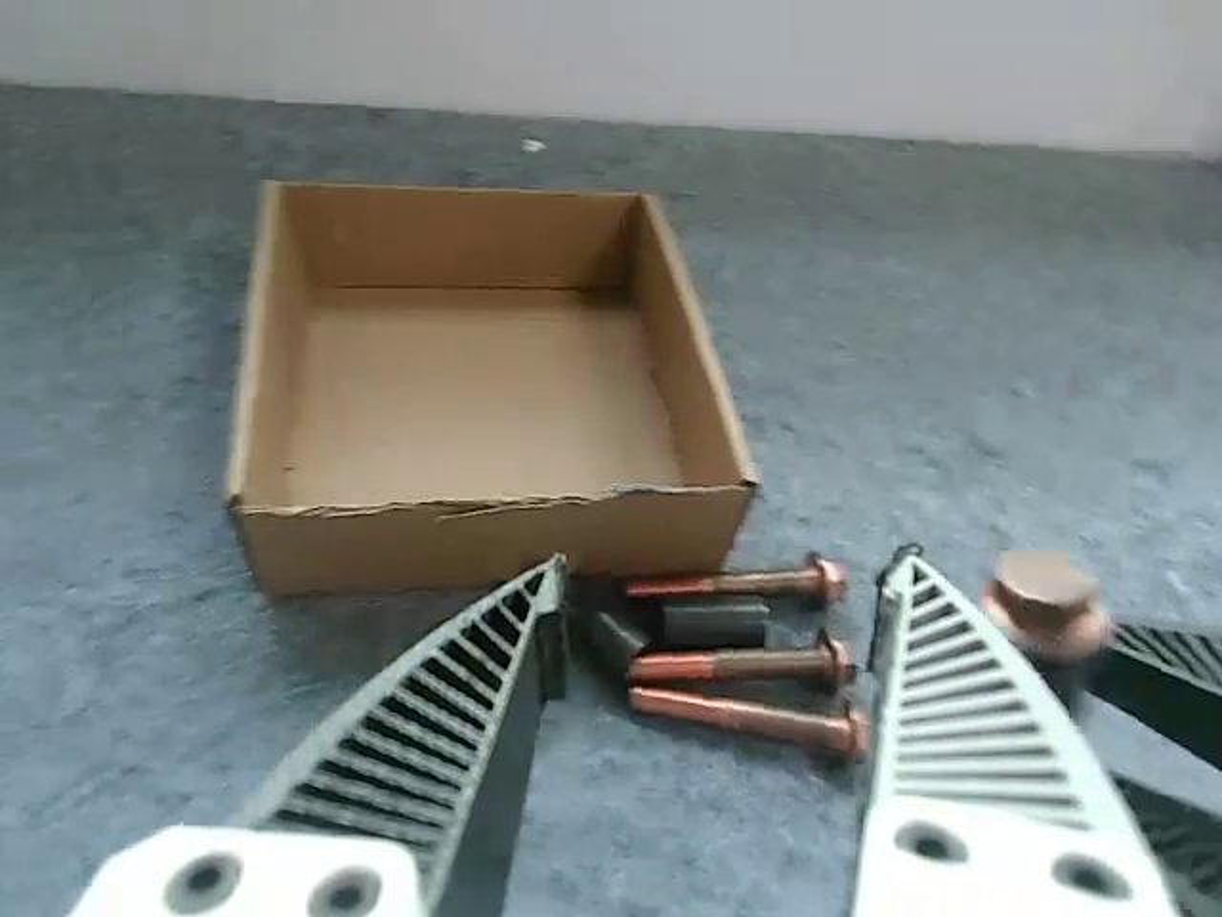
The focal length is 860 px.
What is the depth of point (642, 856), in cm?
23.7
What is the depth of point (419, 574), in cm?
27.1
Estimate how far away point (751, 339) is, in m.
0.383
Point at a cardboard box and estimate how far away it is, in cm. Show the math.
Position in the image: (480, 537)
Edges: (237, 388), (728, 388)
Apparent span = 728 - 237 = 491 px
True span ~ 15.3 cm
Depth = focal length * true span / apparent span = 860 * 15.3 / 491 = 26.8 cm
